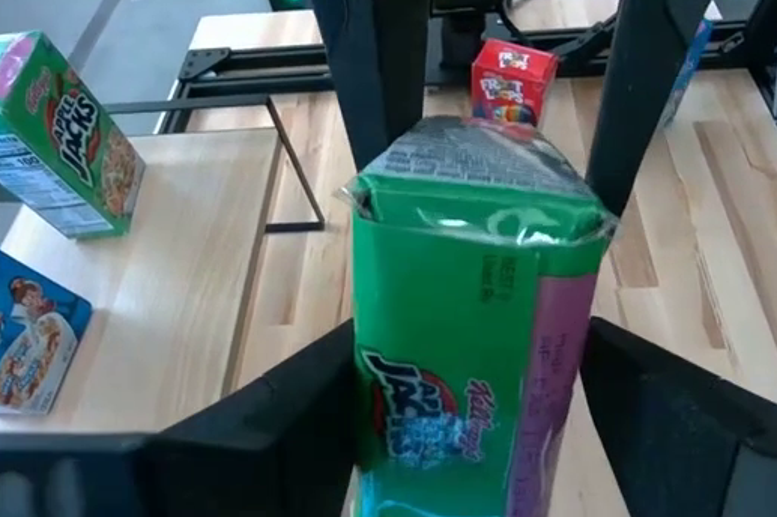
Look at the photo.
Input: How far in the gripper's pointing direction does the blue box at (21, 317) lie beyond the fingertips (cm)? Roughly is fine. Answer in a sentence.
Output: Along where the gripper points, the separation between its tips and the blue box at (21, 317) is 15 cm.
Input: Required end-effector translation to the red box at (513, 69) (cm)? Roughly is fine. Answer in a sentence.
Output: In gripper coordinates, the offset from the fingertips to the red box at (513, 69) is 6 cm to the right, 6 cm up and 40 cm forward.
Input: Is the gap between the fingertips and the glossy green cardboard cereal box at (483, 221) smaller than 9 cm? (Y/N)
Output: Y
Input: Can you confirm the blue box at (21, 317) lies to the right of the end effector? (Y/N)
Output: N
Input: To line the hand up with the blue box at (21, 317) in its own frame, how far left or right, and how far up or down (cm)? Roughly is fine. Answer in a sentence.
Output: Aligning the claw with the blue box at (21, 317) in gripper coordinates takes 25 cm to the left and 7 cm down.
